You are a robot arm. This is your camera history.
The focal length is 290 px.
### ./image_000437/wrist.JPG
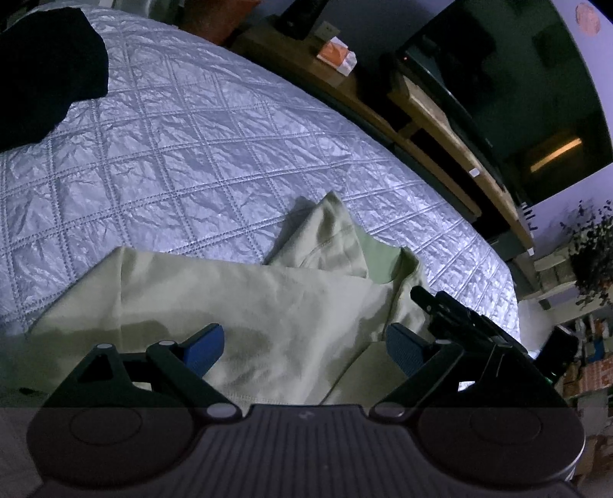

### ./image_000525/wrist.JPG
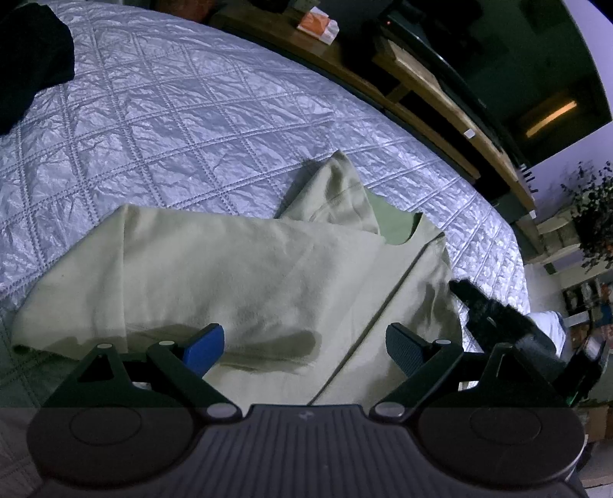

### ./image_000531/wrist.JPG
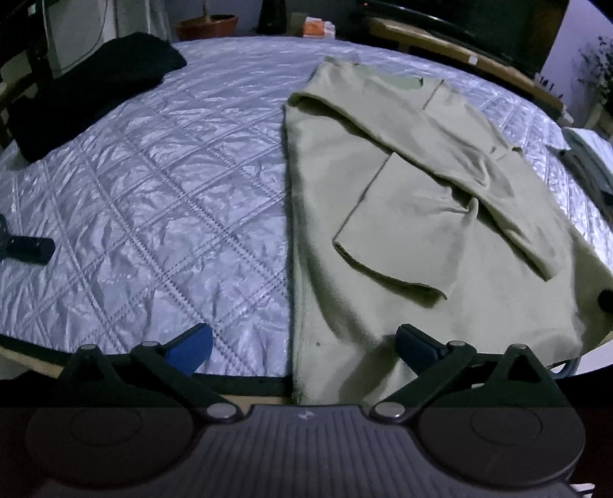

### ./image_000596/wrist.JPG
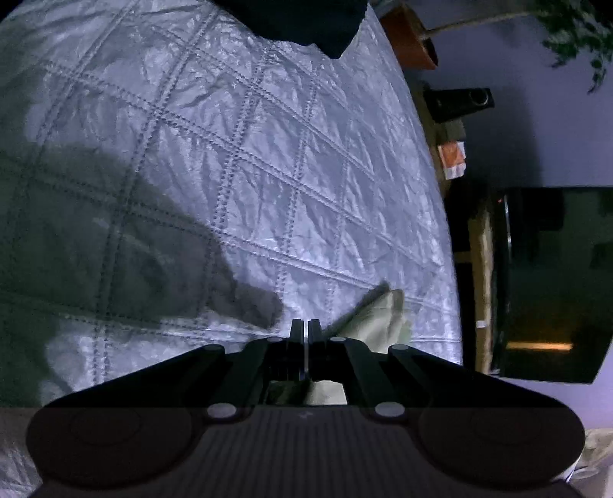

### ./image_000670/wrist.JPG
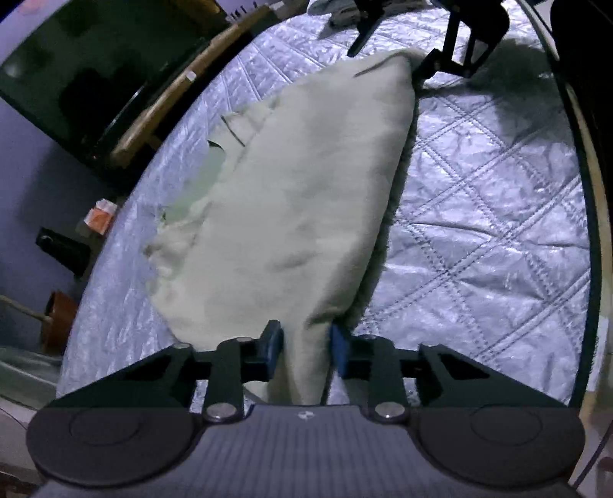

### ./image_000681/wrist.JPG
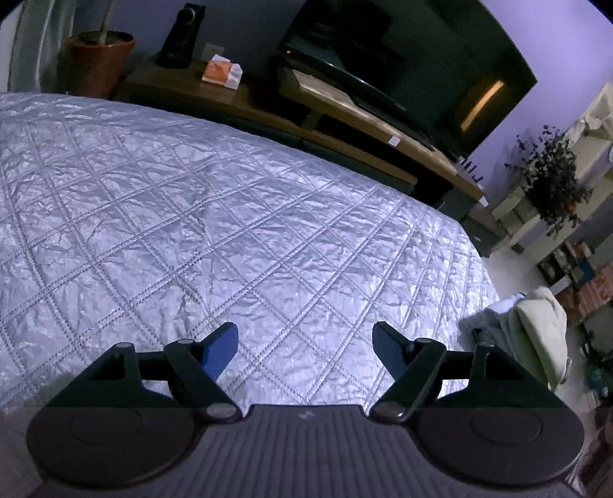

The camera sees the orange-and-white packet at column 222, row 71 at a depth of 78.0 centimeters.
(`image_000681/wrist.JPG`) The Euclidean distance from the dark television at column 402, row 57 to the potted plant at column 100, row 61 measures 103.8 centimeters.
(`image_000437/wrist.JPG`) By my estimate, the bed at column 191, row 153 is 24.6 centimeters from the camera.
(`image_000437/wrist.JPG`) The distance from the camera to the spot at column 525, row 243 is 123.6 centimeters.
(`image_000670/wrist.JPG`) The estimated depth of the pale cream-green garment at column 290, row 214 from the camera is 19.4 centimeters.
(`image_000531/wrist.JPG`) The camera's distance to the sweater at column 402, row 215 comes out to 20.7 centimeters.
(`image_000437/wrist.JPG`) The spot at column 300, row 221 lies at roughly 29.0 centimeters from the camera.
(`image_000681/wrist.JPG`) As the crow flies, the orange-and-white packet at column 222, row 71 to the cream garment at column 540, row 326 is 107.3 centimeters.
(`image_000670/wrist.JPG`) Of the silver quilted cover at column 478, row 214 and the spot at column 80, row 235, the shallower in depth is the silver quilted cover at column 478, row 214.
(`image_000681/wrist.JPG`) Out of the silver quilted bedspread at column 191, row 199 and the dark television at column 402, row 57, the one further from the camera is the dark television.
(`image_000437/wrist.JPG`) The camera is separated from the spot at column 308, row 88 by 78.5 centimeters.
